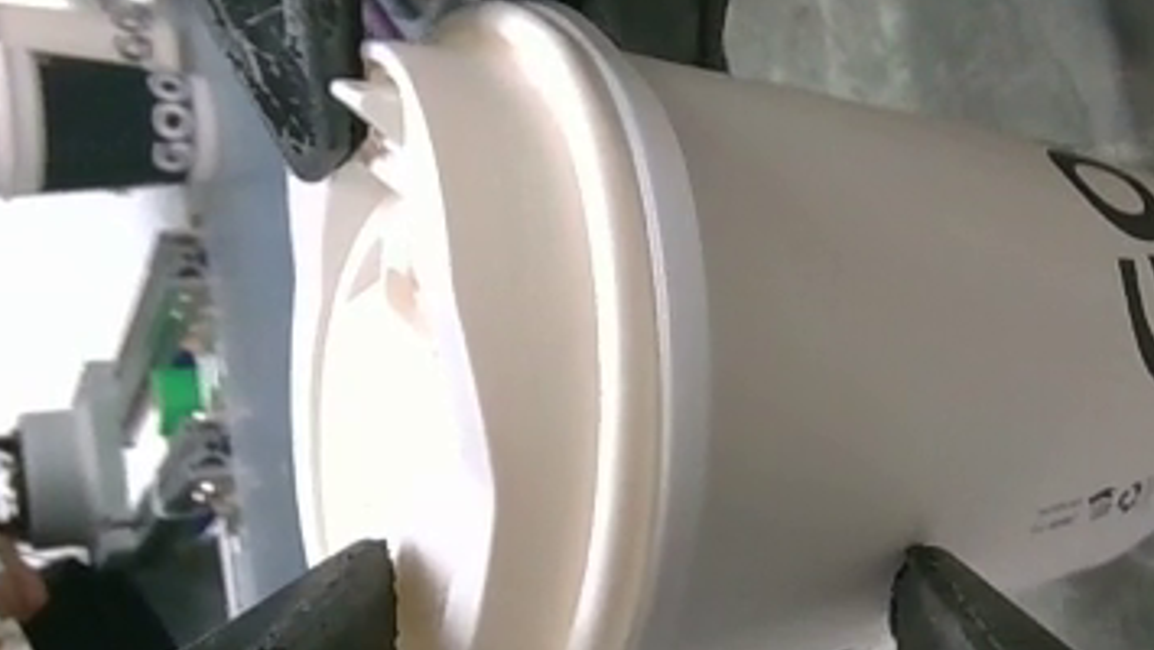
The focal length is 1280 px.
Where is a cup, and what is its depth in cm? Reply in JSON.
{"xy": [668, 342], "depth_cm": 11.9}
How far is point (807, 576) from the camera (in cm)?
13.9
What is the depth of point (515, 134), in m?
0.123
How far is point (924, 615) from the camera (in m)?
0.136
